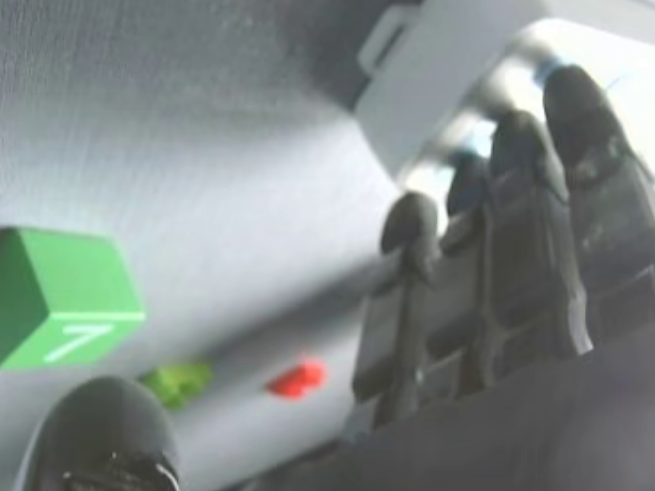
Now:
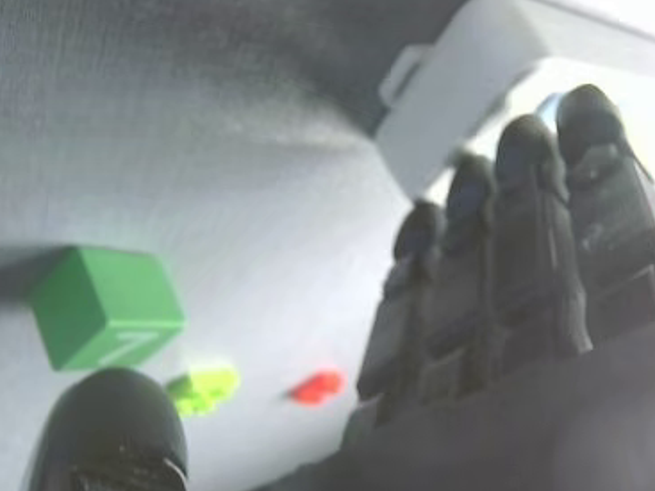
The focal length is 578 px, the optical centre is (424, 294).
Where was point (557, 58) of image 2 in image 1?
[558, 20]
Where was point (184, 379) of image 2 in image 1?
[152, 375]
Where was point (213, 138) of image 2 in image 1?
[169, 105]
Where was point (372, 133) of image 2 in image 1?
[351, 105]
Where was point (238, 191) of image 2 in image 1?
[201, 168]
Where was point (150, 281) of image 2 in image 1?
[103, 268]
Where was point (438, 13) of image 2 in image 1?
out of view
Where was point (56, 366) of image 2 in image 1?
out of view
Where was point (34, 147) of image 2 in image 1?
out of view
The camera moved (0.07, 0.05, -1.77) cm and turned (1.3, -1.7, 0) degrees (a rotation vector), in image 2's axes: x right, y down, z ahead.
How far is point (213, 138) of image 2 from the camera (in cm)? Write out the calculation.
Match in image 1: (169, 105)
Lens distortion: small
Without the rotation = (169, 105) rotated by (-1.3, 1.7, 0) degrees = (191, 122)
Shift in x = 191 - 213 = -22 px
Pixels from centre = 191 - 424 = -233 px
Depth = (focal length * move right - pixels from centre * move ahead) / shift = (578 * 0.07 - (-233) * (-1.77)) / (-22) = (40.46 - 412.41) / (-22) = -371.95 / (-22) = 16.9 cm
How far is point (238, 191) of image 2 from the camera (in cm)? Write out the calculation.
Match in image 1: (201, 168)
Lens distortion: small
Without the rotation = (201, 168) rotated by (-1.3, 1.7, 0) degrees = (221, 183)
Shift in x = 221 - 238 = -17 px
Pixels from centre = 221 - 424 = -203 px
Depth = (focal length * move right - pixels from centre * move ahead) / shift = (578 * 0.07 - (-203) * (-1.77)) / (-17) = (40.46 - 359.31) / (-17) = -318.85 / (-17) = 18.8 cm
